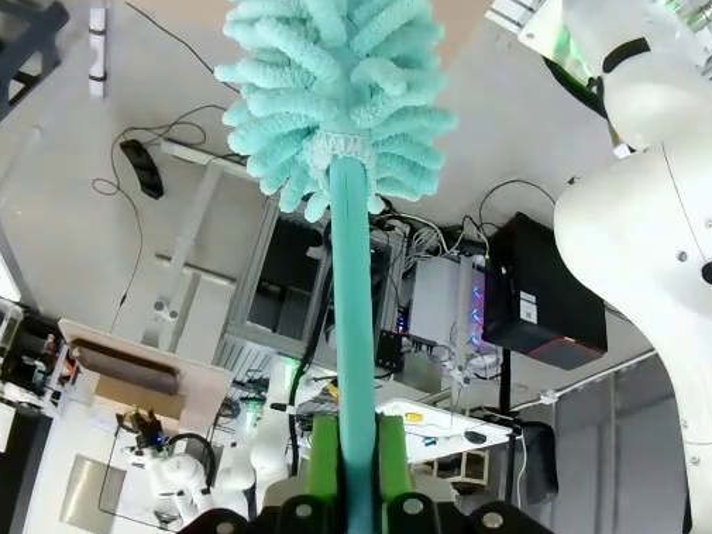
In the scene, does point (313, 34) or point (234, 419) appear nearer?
point (313, 34)

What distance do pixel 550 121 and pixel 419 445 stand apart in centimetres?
143.2

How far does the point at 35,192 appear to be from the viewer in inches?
94.80

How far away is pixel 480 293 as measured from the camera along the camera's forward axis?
218.2 centimetres

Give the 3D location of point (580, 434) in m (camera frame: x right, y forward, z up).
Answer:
(1.627, 3.313, -1.188)

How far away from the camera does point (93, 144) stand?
6.648 ft

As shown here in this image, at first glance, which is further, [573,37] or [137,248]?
[137,248]

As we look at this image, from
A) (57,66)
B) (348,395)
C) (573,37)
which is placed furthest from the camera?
(57,66)

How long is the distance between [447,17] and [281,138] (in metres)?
0.435

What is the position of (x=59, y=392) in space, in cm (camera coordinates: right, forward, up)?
(-308.5, 459.4, -126.9)

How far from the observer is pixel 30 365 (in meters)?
4.014

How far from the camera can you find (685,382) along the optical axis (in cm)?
35.4

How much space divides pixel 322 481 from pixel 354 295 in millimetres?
47

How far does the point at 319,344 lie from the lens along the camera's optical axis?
69.56 inches

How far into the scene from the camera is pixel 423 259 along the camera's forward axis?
2192mm

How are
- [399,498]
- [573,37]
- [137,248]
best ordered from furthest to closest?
[137,248] → [573,37] → [399,498]

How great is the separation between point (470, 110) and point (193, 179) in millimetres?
1225

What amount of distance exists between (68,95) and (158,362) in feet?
3.870

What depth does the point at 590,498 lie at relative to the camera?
2994mm

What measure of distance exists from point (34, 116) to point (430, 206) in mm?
1785

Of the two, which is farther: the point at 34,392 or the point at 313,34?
the point at 34,392

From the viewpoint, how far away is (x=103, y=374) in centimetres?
172.2

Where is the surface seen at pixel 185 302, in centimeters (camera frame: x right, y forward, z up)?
(-101.6, 293.1, -20.3)
